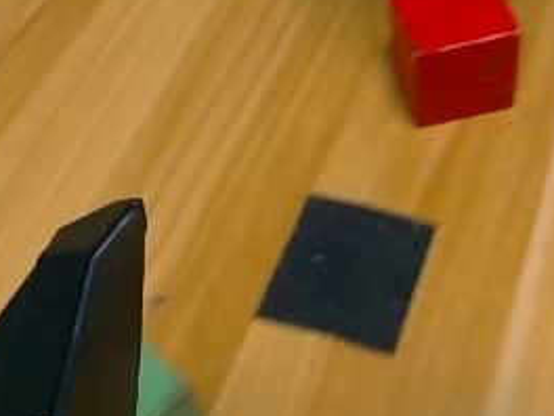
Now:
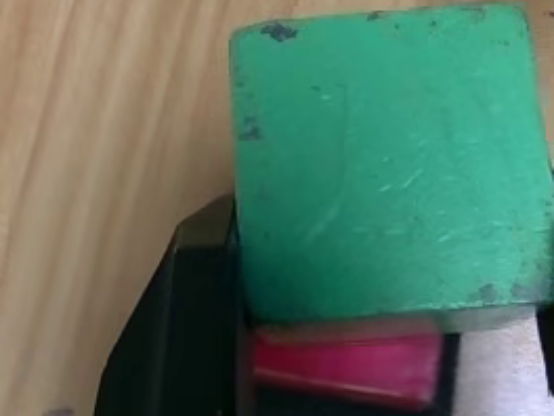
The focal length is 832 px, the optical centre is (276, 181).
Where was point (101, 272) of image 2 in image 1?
[199, 227]
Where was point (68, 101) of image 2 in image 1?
[200, 138]
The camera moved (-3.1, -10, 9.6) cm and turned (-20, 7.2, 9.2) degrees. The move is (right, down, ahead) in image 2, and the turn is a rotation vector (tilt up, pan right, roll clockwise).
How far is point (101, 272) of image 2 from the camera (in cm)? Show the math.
Same point in image 1: (199, 227)
Lens distortion: small
With the camera's turn undone = (199, 227) rotated by (20, -7.2, -9.2) degrees = (70, -50)
Shift in y = -50 - 272 = -322 px
Pixels from centre = -50 - 181 = -231 px
Depth = (focal length · move down - pixels from centre · move ahead) / shift = (832 · (-10) - (-231) · 9.6) / (-322) = (-8320 - (-2217.6)) / (-322) = -6102.4 / (-322) = 19.0 cm
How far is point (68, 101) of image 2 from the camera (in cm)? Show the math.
Same point in image 1: (200, 138)
Lens distortion: small
With the camera's turn undone = (200, 138) rotated by (20, -7.2, -9.2) degrees = (50, -151)
Shift in y = -151 - 101 = -252 px
Pixels from centre = -151 - 181 = -332 px
Depth = (focal length · move down - pixels from centre · move ahead) / shift = (832 · (-10) - (-332) · 9.6) / (-252) = (-8320 - (-3187.2)) / (-252) = -5132.8 / (-252) = 20.4 cm
